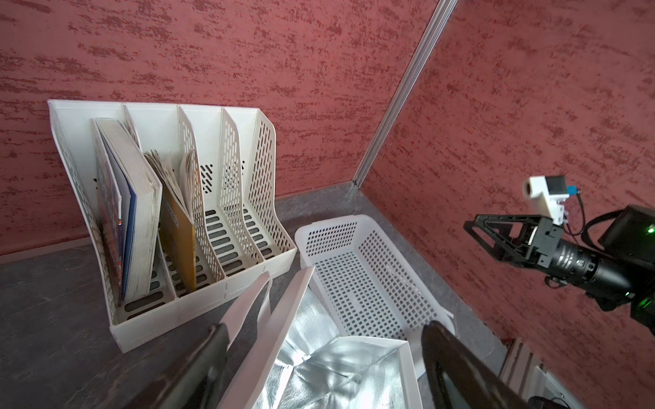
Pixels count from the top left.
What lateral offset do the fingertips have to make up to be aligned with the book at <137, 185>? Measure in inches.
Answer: Left: 9.9 inches
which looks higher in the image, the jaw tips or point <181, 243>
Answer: Point <181, 243>
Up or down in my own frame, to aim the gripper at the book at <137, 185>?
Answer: Down
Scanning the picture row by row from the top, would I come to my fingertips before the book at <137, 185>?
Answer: No
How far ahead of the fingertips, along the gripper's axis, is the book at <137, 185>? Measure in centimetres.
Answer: 22.4 centimetres
